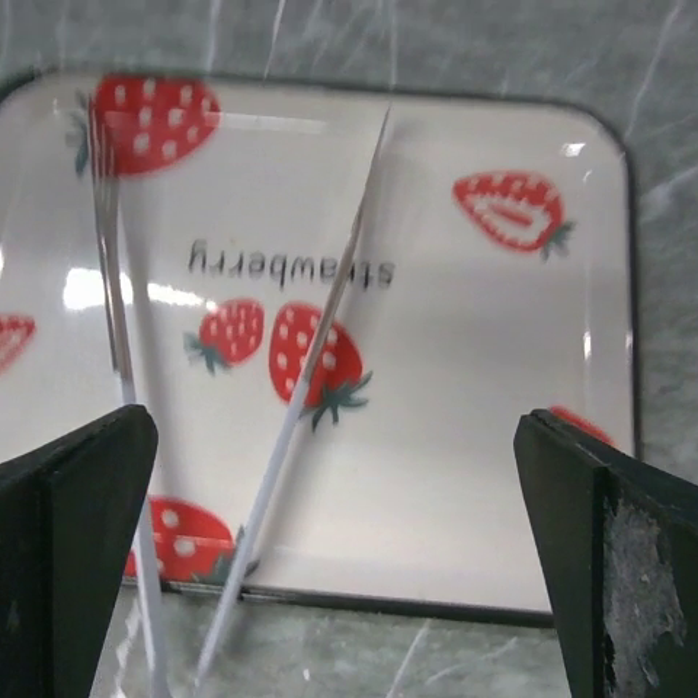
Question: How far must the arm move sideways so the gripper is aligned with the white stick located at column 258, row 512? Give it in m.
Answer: 0.042 metres to the left

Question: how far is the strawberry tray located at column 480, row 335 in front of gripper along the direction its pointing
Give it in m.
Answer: 0.132 metres

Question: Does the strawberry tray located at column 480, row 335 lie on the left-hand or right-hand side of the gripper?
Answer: Right

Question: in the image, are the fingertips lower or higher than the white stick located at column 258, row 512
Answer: Higher

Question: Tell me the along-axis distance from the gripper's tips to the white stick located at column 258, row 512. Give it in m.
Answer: 0.052 metres

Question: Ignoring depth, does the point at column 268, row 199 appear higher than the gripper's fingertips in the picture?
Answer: Yes

